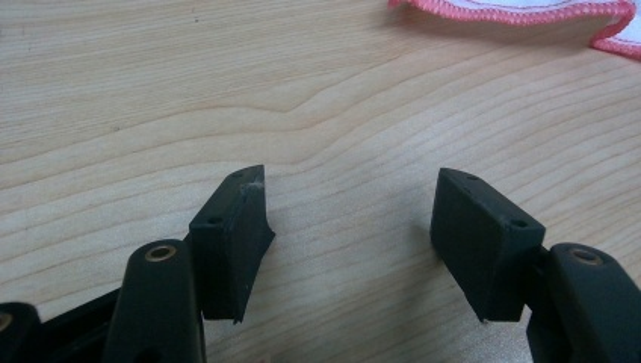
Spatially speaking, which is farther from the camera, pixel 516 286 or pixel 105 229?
pixel 105 229

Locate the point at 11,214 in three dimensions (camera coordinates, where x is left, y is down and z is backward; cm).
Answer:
(10.5, 1.1, -11.1)

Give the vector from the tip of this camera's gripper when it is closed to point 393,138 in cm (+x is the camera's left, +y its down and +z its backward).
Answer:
(-1.9, -2.4, -1.3)

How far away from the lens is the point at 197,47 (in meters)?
0.151

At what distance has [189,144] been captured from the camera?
0.410ft

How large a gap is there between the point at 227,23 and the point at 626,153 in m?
0.179

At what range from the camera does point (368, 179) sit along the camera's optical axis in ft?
0.387

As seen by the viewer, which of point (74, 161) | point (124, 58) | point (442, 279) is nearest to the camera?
point (442, 279)

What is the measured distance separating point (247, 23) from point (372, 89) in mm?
73

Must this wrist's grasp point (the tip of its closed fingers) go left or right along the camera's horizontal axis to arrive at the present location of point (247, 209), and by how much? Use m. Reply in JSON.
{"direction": "left", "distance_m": 0.027}

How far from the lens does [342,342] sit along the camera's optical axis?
0.092m

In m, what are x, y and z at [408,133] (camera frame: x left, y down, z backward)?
(-0.034, -0.019, -0.128)

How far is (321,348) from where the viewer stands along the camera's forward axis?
0.300 feet

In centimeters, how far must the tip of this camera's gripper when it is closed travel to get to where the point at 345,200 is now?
0.1

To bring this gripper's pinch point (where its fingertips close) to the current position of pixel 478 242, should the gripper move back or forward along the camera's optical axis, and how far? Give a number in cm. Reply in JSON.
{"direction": "back", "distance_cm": 4.1}

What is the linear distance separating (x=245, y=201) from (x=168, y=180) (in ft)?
0.185

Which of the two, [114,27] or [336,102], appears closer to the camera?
[336,102]

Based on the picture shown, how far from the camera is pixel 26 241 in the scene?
10.6 centimetres

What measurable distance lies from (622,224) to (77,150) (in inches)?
7.73

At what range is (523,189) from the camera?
0.382 feet

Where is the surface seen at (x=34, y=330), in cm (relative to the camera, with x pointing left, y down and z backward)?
(4.7, 2.4, -5.3)

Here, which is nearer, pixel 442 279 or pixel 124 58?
pixel 442 279

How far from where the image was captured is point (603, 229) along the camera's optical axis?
0.358 ft

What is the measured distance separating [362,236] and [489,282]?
0.045 m

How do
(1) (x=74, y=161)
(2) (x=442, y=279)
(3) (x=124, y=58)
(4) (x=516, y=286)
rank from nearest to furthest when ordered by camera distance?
(4) (x=516, y=286), (2) (x=442, y=279), (1) (x=74, y=161), (3) (x=124, y=58)

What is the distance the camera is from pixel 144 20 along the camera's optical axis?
0.528 feet

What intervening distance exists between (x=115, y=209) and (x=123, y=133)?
3.3 centimetres
